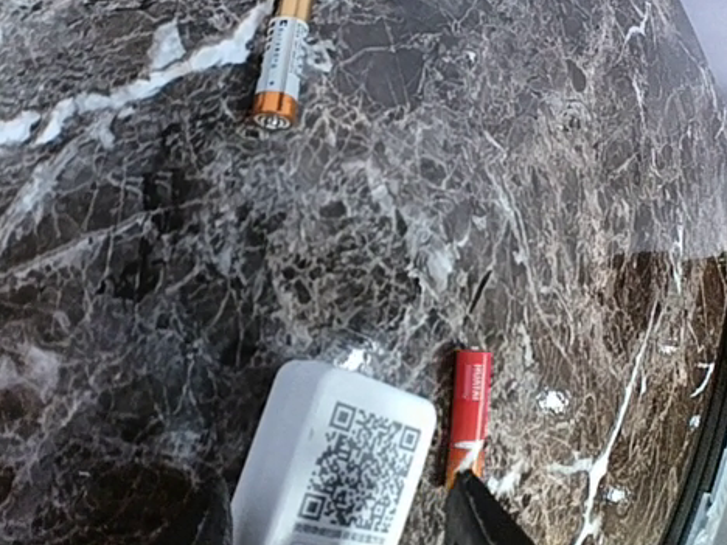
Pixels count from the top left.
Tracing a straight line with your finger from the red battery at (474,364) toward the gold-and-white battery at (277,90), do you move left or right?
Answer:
left
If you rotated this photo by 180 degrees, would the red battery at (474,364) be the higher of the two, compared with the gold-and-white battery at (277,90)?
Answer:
yes
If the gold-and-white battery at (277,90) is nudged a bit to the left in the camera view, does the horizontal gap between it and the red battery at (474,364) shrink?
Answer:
no
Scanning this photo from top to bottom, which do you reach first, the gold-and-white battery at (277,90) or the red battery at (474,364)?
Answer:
the gold-and-white battery
